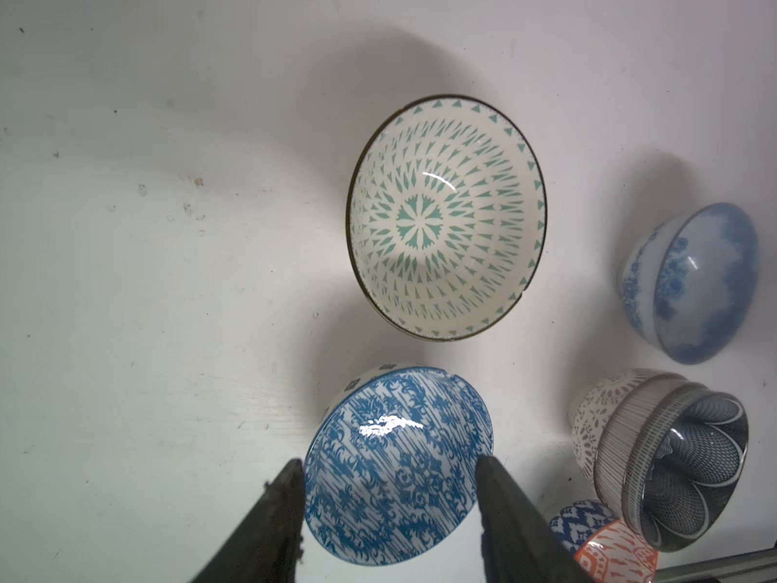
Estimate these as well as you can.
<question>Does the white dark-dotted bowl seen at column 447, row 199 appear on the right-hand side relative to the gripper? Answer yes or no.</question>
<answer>yes</answer>
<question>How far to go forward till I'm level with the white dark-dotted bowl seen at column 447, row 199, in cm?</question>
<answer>Looks like 15.8 cm.</answer>
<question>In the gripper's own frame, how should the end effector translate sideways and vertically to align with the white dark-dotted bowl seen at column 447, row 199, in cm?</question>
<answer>Go 3.5 cm right and 3.8 cm up.</answer>
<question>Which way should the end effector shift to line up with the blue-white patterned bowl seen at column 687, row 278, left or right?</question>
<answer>Going by the photo, right.</answer>
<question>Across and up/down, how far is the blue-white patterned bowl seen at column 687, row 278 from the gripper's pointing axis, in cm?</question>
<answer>Shift 26.6 cm right and 3.8 cm down.</answer>
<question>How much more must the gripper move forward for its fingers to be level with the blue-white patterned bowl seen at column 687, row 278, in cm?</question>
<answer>20.6 cm.</answer>
